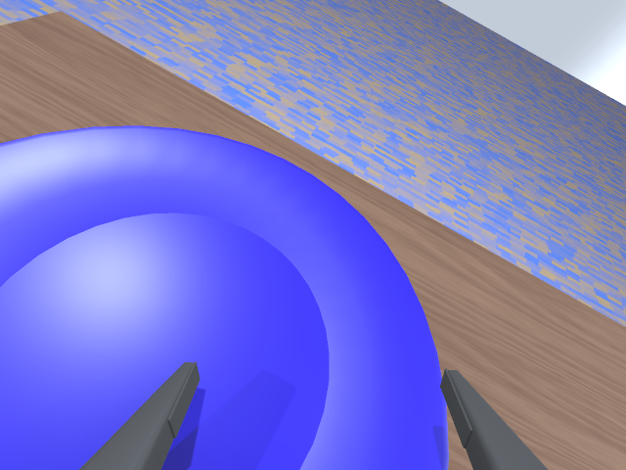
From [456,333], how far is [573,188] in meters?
2.244

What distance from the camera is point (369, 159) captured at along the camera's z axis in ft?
4.471

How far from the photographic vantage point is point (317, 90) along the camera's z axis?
154.9 cm

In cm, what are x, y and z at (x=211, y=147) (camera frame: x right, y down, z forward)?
(-6.4, -5.6, 19.6)

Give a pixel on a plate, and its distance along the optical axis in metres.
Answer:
[213, 290], 0.158 metres

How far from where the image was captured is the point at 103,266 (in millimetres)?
148

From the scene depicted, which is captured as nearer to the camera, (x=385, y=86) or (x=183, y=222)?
(x=183, y=222)

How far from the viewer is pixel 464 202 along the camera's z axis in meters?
1.409

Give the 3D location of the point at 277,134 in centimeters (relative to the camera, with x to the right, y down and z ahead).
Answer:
(-2.9, -8.1, 25.1)

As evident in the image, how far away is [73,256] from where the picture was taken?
14.6 centimetres

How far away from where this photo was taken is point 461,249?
0.799 ft

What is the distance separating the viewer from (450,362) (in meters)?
0.183

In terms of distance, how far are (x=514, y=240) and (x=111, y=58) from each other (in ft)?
5.067

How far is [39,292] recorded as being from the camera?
0.134 metres

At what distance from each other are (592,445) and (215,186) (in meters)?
0.272

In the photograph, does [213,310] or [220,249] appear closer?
[213,310]

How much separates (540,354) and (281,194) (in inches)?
8.05

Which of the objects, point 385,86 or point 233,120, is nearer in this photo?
point 233,120
